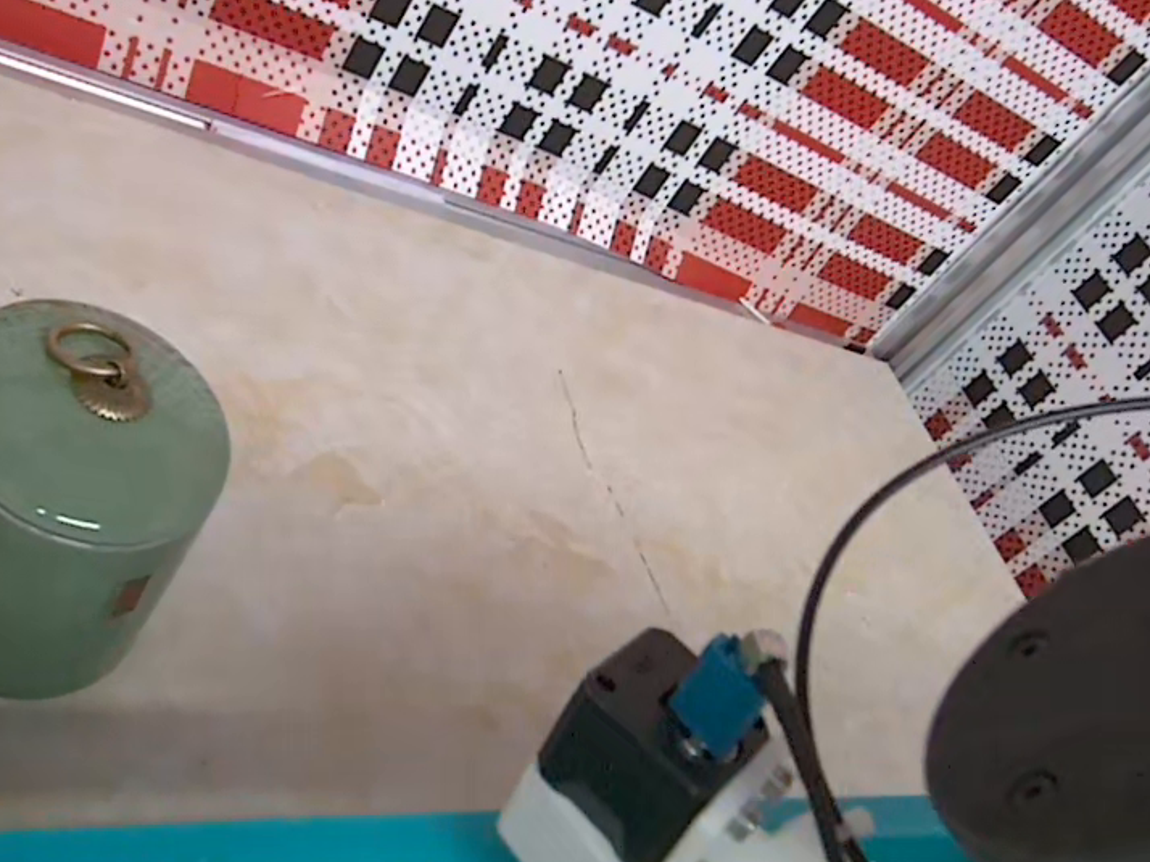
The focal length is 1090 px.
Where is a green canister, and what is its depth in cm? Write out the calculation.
Position in the image: (71, 456)
Endpoints: (15, 696), (108, 313)
Span in pixels = √((108 − 15)² + (696 − 313)²) = 394 px
Real span ≈ 11.1 cm
Distance = focal length × real span / span in pixels = 1090 × 11.1 / 394 = 30.7 cm
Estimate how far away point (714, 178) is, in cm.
74.8
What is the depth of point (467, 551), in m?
0.479
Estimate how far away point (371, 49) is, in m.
0.618
